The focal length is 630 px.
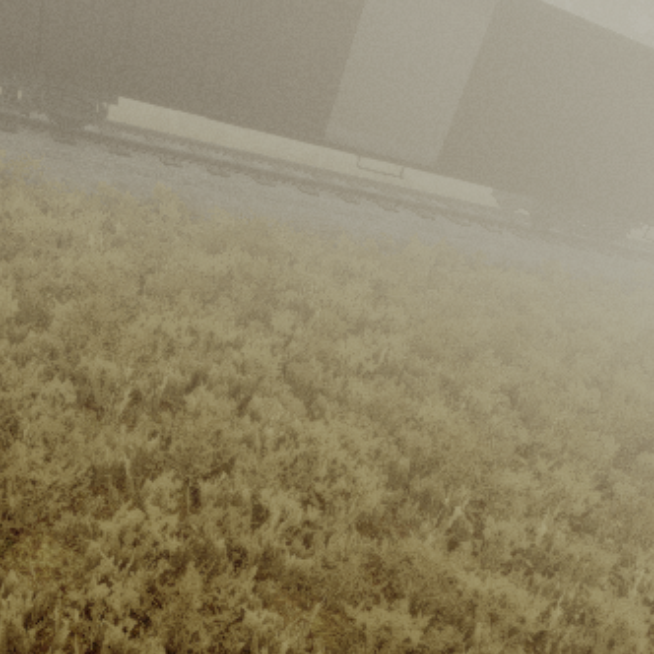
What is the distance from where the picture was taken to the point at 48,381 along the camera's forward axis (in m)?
5.38

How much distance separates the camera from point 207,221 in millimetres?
11111

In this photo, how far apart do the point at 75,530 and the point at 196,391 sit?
1.99m

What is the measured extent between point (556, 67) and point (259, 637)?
44.1 ft

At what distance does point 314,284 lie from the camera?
9627 mm

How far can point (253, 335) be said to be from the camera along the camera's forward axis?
720cm

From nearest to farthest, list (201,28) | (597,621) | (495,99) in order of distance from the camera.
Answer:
1. (597,621)
2. (201,28)
3. (495,99)

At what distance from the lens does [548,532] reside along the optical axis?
19.0 feet

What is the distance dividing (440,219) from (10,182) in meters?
9.65

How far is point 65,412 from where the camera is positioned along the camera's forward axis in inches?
205

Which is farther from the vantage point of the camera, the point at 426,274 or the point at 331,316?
the point at 426,274

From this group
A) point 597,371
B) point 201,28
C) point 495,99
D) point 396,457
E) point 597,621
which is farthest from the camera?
point 495,99

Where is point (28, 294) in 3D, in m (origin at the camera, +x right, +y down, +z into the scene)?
(-3.19, -0.34, 6.53)

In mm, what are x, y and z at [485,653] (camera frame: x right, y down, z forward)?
(1071, 2233, 4356)

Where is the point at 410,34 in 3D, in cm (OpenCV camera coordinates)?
(200, -716, 1574)

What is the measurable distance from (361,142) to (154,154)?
14.7 ft

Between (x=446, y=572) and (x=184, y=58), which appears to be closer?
(x=446, y=572)

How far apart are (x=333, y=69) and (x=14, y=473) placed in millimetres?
10028

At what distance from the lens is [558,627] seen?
15.6 feet

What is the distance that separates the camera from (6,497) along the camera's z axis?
13.6ft

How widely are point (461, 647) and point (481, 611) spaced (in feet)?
0.94

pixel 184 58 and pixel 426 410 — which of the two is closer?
pixel 426 410

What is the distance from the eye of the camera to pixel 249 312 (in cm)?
832
